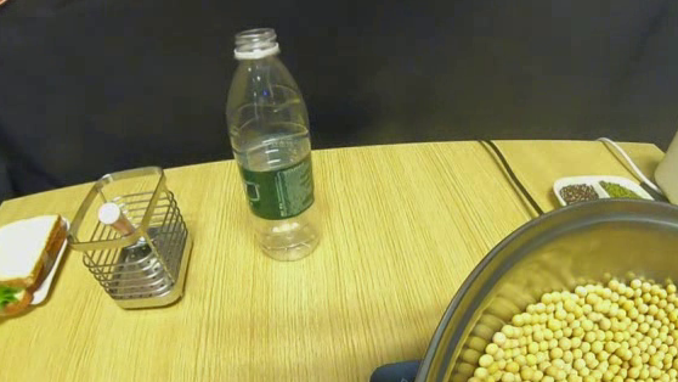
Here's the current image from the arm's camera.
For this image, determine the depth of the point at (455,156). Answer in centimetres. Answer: approx. 49.9 centimetres
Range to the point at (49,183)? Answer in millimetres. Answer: approx. 614 millimetres
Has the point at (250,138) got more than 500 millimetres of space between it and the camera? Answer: nope
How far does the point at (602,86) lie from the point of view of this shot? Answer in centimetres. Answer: approx. 53.2 centimetres
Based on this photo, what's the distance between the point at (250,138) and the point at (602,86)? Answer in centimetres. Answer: approx. 58.6 centimetres
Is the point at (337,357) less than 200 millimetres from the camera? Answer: nope
